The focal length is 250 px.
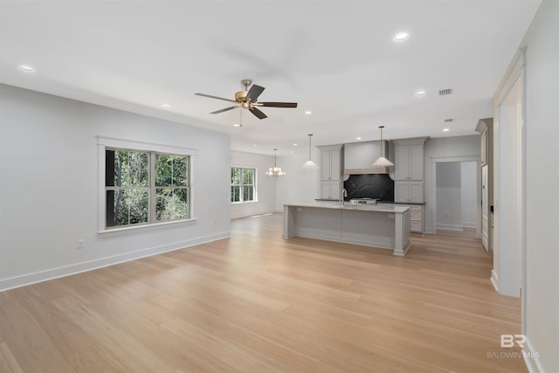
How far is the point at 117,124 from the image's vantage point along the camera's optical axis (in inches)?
175

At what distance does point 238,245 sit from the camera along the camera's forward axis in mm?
5664

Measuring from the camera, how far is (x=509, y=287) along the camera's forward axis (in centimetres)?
315

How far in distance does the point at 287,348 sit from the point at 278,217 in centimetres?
831

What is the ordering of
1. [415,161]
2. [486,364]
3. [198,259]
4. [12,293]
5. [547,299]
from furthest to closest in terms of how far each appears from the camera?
[415,161], [198,259], [12,293], [486,364], [547,299]

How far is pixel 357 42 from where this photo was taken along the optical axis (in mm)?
2350

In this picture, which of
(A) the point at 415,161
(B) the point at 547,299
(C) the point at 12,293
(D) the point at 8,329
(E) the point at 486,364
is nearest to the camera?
(B) the point at 547,299

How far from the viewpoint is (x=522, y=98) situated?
6.73ft

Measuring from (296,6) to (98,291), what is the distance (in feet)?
12.9

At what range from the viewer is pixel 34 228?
11.8 feet

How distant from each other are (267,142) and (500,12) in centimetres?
651

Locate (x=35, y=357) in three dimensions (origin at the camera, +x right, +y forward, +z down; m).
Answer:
(-1.99, 2.06, 1.39)

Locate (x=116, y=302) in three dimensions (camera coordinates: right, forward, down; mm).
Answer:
(-1918, 2975, 1368)

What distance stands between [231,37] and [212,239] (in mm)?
4852

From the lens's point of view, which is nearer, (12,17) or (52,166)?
(12,17)

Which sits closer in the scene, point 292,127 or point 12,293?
point 12,293

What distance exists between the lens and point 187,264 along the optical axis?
441 cm

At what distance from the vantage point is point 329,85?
3355 millimetres

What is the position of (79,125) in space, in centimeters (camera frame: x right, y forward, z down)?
(-317, 402, -97)

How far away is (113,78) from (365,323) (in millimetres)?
4041

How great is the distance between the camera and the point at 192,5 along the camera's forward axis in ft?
6.19

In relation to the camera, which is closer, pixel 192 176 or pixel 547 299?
pixel 547 299

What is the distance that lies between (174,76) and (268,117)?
2.11 meters
